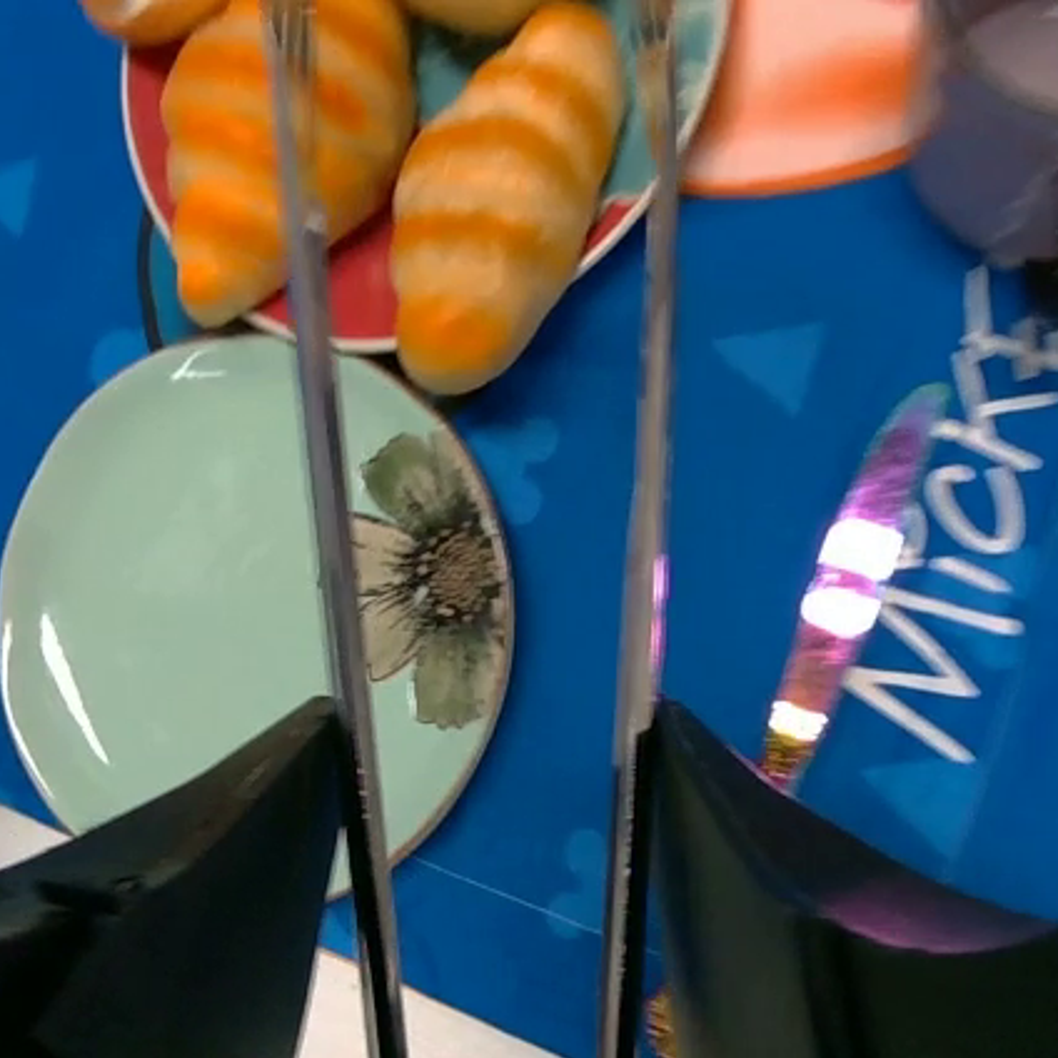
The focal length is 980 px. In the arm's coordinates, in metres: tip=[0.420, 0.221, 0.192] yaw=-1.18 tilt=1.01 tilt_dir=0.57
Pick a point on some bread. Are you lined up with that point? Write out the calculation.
Bread: at (500, 188)
Where the gripper would land if lowered vertically: (662, 715)
Error right in the picture ≈ -0.036 m
Error up in the picture ≈ 0.149 m
Picture right, in the arm's axes = (cos(yaw), sin(yaw)) = (cos(-1.18), sin(-1.18)) = (0.381, -0.925)
Picture up, in the arm's axes = (-sin(yaw), cos(yaw)) = (0.925, 0.381)
Move = error right × picture right + error up × picture up = -0.036 × (0.381, -0.925) + 0.149 × (0.925, 0.381) = (0.124, 0.090) m
Goal = tip + move = (0.420, 0.221) + (0.124, 0.090) = (0.544, 0.311) m
Distance to move = √(0.124² + 0.090²) = 0.153 m
Lined up (within 0.02 m)? 0.153 ≥ 0.02, so no
